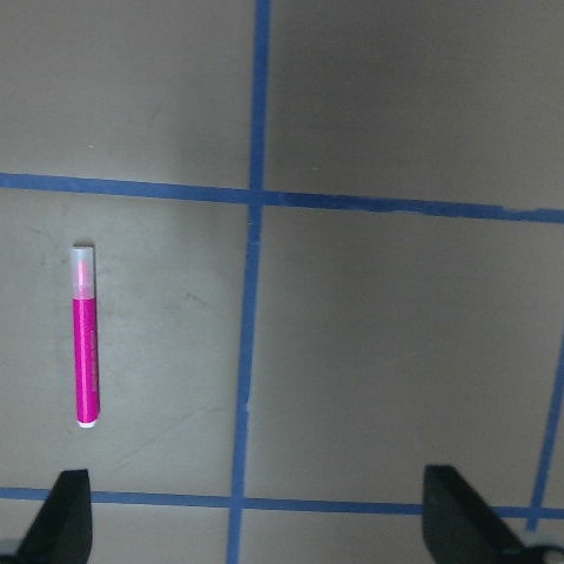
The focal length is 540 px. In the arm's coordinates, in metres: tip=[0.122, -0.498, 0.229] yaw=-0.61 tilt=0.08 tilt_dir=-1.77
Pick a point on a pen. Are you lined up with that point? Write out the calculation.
Pen: at (86, 335)
Going straight down, the gripper lands at: (219, 302)
Error right in the picture ≈ -0.097 m
Error up in the picture ≈ -0.020 m
Picture right, in the arm's axes = (cos(yaw), sin(yaw)) = (cos(-0.61), sin(-0.61)) = (0.820, -0.573)
Picture up, in the arm's axes = (-sin(yaw), cos(yaw)) = (0.573, 0.820)
Move = error right * picture right + error up * picture up = -0.097 * (0.820, -0.573) + (-0.020) * (0.573, 0.820) = (-0.091, 0.039) m
New position = tip + move = (0.122, -0.498) + (-0.091, 0.039) = (0.031, -0.459) m
Length of the move = sqrt((-0.091)^2 + 0.039^2) = 0.099 m
Lined up (within 0.02 m)? 0.099 >= 0.02, so no
